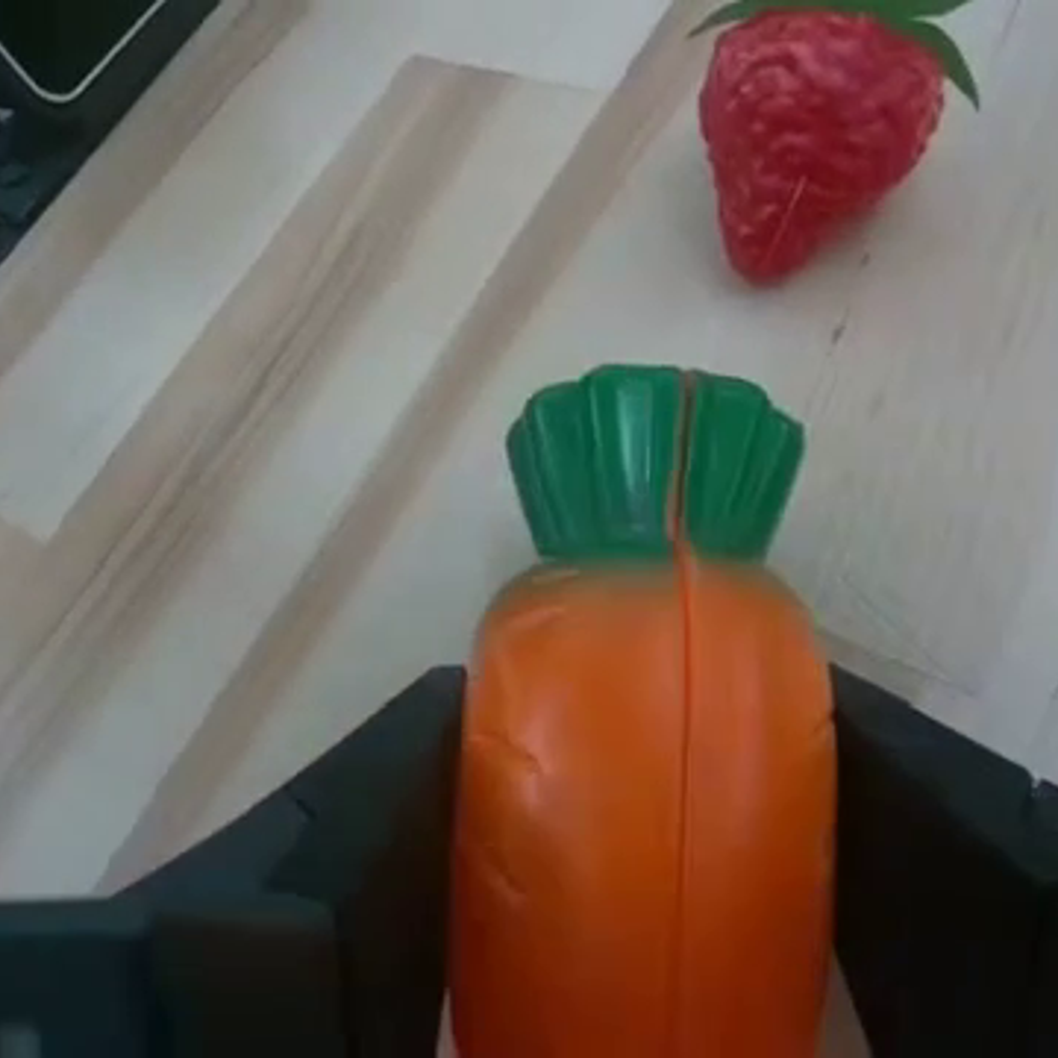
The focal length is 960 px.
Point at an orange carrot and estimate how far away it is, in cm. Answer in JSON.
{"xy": [645, 745], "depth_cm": 7.8}
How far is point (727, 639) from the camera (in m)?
0.083
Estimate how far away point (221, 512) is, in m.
0.145
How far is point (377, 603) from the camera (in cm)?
13.2
